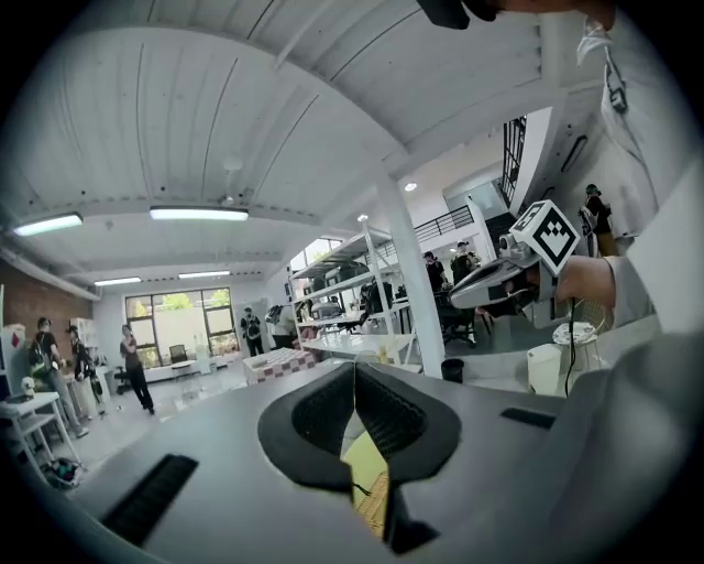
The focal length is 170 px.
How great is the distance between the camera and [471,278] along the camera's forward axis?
0.231m

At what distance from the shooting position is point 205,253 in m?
2.938

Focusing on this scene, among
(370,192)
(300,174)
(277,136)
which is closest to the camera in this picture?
(277,136)

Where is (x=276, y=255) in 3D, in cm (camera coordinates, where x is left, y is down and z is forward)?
(200.9, -67.9, 418.0)

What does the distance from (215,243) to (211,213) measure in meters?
1.732

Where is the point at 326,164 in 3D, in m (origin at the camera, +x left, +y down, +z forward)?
(0.323, -1.453, 1.824)

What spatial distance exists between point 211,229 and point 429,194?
848.8 cm

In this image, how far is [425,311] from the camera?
1.709m

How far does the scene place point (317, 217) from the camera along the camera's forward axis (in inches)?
116.07

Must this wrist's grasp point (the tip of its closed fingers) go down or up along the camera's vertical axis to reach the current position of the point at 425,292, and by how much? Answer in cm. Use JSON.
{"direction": "down", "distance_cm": 7.7}

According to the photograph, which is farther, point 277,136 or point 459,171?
point 459,171

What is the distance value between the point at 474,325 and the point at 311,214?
339.0cm

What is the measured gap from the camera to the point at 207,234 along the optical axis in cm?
237.8

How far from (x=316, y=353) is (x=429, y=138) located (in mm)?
4209

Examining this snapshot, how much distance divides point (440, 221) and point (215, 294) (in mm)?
9209

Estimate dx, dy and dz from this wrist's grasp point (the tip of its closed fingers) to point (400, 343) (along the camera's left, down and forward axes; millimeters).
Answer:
(-552, 665, 1681)

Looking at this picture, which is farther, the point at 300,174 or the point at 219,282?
the point at 219,282

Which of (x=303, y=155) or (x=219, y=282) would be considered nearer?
(x=303, y=155)

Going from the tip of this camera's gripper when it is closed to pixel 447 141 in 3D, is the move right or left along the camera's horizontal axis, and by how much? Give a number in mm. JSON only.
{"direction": "right", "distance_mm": 1054}

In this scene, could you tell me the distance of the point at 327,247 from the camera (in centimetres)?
797.9

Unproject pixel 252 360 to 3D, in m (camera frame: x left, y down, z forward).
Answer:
(1.126, 0.910, 1.608)

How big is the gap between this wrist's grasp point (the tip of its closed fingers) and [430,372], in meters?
2.067

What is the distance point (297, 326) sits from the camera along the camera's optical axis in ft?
8.976

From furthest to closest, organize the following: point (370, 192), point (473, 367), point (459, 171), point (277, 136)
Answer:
point (459, 171) → point (370, 192) → point (473, 367) → point (277, 136)

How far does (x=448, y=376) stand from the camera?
4.768ft

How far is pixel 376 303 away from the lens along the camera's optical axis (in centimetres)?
159.3

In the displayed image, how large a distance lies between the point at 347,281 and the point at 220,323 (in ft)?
15.372
